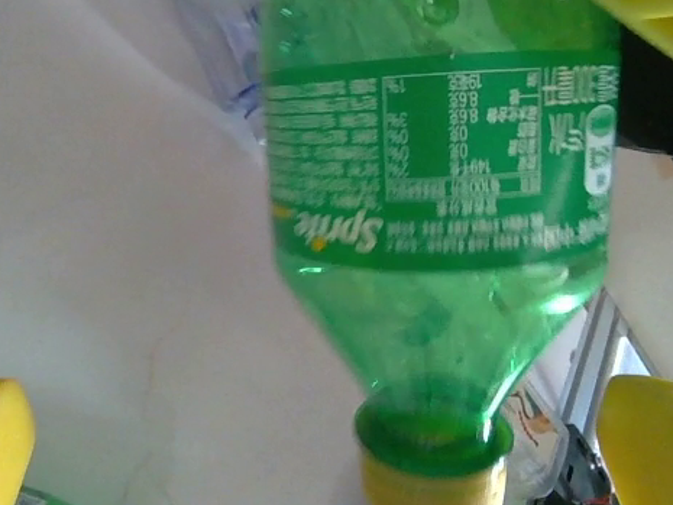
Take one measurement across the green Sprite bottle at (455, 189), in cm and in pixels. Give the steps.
True span ~ 5.4 cm
Opposite edges: (272, 199), (610, 181)
Span in the image = sqrt((610 - 272)**2 + (199 - 181)**2) = 338 px
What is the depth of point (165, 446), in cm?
26.3
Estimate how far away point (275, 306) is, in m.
0.334
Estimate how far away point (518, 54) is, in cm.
7.8
